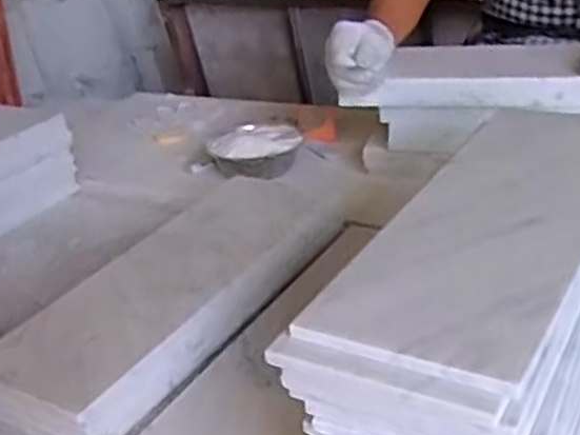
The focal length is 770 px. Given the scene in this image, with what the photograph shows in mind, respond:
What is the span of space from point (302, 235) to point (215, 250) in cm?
10.8

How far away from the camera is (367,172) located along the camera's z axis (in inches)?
44.28

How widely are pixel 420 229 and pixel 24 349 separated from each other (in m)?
0.39

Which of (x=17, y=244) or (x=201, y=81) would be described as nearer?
(x=17, y=244)

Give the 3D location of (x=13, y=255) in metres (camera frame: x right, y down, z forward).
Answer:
(-0.378, 0.051, 1.041)

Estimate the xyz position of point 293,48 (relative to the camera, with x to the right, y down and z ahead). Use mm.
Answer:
(9, -545, 2534)

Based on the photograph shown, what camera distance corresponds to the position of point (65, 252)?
1.04 metres

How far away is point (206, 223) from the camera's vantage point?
3.011ft

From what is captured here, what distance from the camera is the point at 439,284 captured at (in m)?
0.54

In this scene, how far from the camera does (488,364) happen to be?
0.46m

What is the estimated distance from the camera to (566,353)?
1.790 ft

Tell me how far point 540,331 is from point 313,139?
2.474ft

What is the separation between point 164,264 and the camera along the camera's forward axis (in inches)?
32.53

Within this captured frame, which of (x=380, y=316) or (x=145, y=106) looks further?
(x=145, y=106)

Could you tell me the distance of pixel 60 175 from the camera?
1.16 meters

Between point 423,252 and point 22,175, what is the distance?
702 millimetres

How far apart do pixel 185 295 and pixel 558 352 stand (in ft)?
1.24

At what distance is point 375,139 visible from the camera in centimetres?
113.2

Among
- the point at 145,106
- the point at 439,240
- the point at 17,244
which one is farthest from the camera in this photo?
the point at 145,106

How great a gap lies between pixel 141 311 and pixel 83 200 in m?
0.48

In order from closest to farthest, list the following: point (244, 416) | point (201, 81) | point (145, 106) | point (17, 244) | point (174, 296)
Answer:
point (244, 416), point (174, 296), point (17, 244), point (145, 106), point (201, 81)

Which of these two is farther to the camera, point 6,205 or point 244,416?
point 6,205

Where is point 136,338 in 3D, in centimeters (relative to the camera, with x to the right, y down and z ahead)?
(-14.4, 11.3, 71.7)
